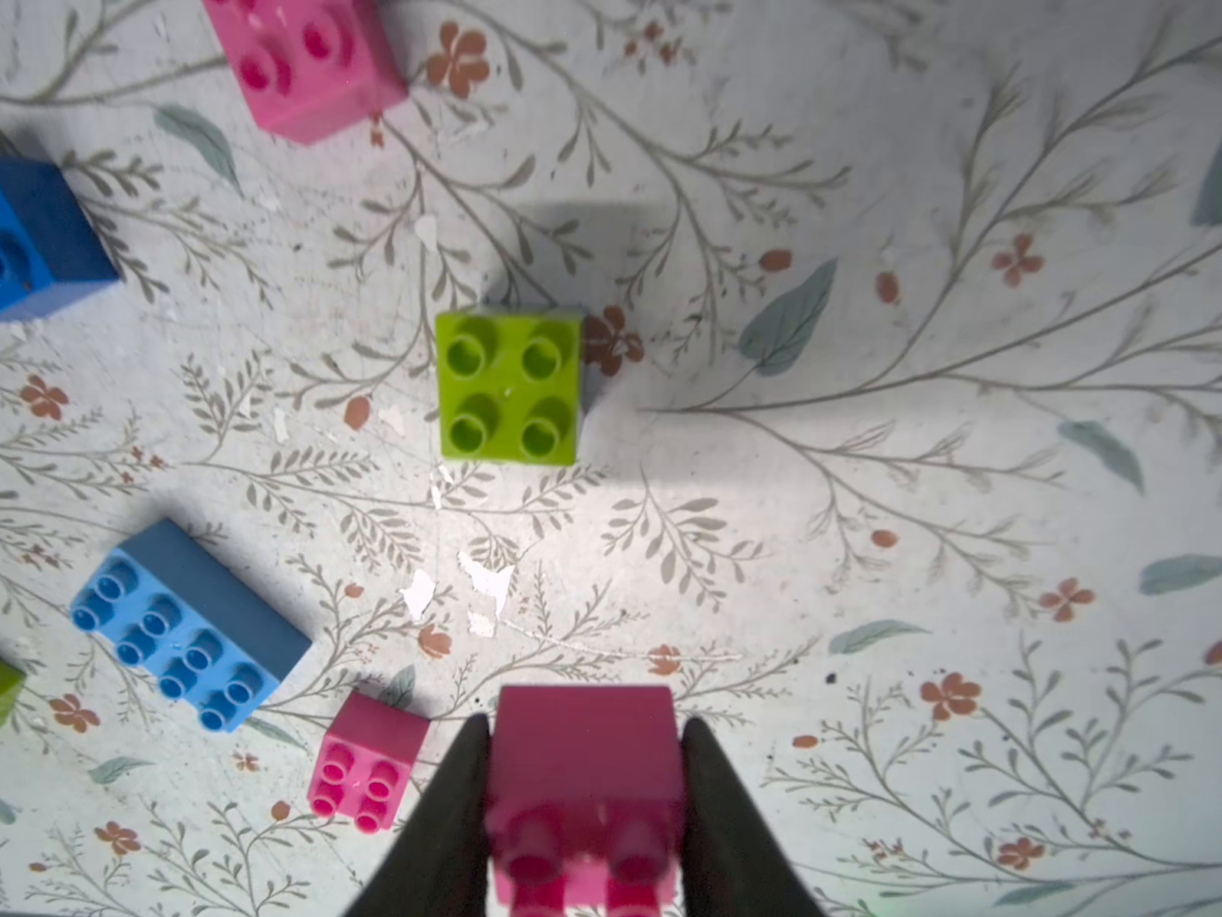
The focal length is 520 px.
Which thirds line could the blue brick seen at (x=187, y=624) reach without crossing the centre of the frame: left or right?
left

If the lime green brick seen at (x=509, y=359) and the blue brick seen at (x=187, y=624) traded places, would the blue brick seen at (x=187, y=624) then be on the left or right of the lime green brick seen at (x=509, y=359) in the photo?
right

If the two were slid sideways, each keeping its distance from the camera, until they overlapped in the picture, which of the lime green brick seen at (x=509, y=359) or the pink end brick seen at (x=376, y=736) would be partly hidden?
the pink end brick

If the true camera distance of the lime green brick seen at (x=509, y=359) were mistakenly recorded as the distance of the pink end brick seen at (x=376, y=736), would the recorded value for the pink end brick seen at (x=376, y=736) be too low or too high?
too low

